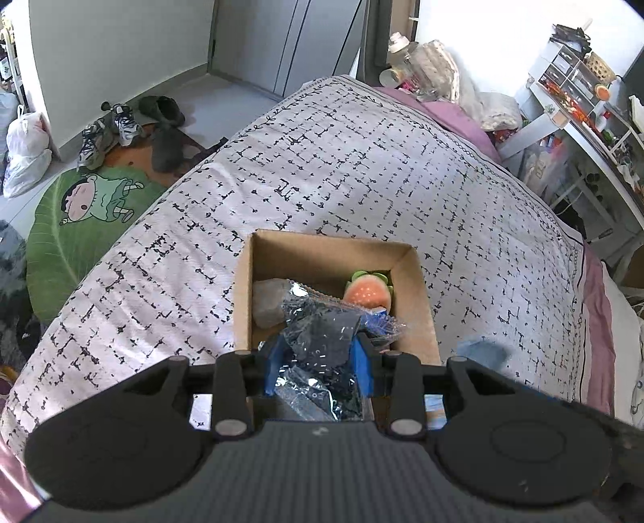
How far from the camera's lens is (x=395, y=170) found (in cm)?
48.4

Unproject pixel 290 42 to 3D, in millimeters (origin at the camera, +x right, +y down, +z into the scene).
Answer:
(-127, -1012, 1064)

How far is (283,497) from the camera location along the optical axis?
40 millimetres

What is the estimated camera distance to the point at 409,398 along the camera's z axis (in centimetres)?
7.2

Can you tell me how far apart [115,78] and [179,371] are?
1.39 metres

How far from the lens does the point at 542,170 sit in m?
0.80

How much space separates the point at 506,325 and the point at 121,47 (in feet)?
4.95

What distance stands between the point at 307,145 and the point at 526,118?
2.937ft

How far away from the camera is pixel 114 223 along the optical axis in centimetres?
79.1

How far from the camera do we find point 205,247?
327 millimetres

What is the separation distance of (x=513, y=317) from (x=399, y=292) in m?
0.24

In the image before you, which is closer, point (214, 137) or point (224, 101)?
point (214, 137)

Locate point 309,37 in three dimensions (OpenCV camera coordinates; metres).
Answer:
(-0.042, -0.999, 1.017)

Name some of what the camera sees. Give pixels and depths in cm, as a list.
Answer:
- green cartoon rug [81,209]: 77.0 cm
- orange-and-green plush [366,292]: 29.8 cm
- patterned bedspread [362,169]: 46.4 cm
- open cardboard box [418,282]: 26.6 cm

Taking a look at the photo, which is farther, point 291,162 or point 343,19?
point 343,19

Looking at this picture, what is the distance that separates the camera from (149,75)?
1.01m

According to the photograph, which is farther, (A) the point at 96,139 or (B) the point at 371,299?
(A) the point at 96,139

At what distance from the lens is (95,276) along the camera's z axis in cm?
26.3
